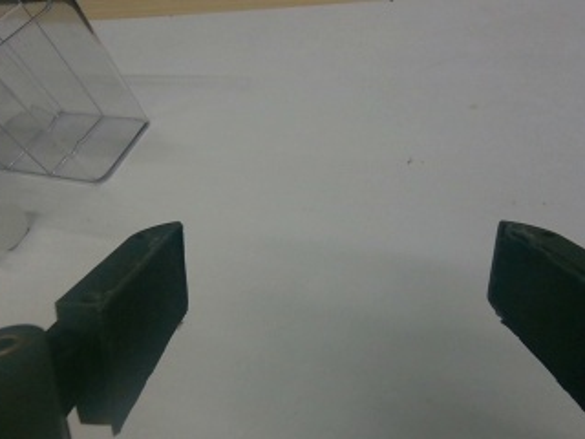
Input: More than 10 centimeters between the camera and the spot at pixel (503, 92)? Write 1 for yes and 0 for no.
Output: 1
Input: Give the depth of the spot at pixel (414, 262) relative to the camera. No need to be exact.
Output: 17 centimeters
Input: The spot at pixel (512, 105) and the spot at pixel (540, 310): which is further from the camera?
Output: The spot at pixel (512, 105)
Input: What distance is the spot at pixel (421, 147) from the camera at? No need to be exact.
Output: 20 centimeters
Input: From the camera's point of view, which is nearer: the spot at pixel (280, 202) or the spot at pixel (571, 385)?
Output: The spot at pixel (571, 385)
